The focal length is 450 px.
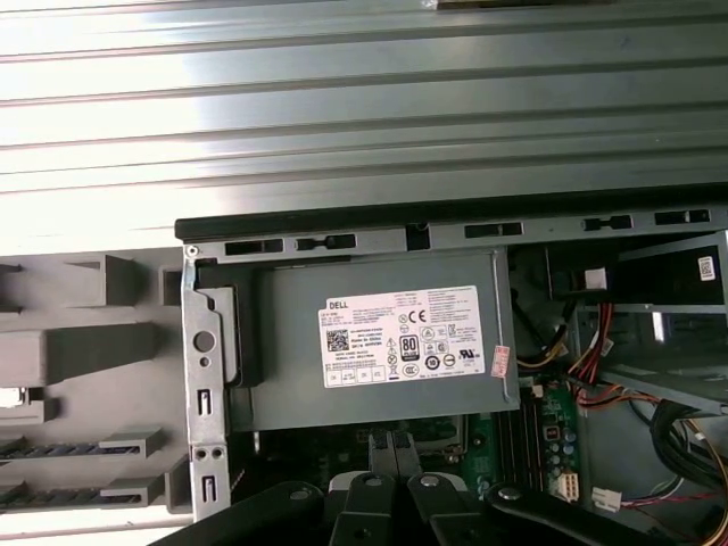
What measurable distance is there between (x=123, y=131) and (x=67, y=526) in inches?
12.99

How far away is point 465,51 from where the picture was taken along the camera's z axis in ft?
1.281

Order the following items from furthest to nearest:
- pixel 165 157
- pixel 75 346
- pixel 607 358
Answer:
pixel 165 157, pixel 607 358, pixel 75 346

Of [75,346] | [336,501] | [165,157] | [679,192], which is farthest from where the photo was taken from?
[165,157]

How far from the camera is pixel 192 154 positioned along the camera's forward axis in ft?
1.254

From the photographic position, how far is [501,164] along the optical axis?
0.385m

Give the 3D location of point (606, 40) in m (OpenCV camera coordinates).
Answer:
(0.214, -0.211, 0.393)

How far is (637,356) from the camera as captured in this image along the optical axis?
0.360 meters

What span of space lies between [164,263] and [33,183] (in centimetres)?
13.6

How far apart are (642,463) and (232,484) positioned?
1.103 ft

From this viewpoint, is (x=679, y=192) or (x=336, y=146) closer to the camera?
(x=679, y=192)

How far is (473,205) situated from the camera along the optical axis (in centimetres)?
21.0

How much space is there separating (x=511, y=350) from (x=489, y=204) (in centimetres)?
7.1

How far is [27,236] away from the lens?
37.6 cm

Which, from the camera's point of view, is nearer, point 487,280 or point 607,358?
point 487,280

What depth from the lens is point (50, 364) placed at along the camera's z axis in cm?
22.9

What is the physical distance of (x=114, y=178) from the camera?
38.0 centimetres

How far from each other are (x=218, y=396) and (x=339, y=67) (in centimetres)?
30.5

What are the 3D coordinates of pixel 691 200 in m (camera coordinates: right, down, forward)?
(0.157, -0.038, 0.213)

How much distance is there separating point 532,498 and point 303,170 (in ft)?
1.088

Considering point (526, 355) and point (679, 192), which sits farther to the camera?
point (526, 355)

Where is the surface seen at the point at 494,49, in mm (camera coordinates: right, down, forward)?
(114, -201, 391)

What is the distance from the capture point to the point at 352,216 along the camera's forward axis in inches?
8.18
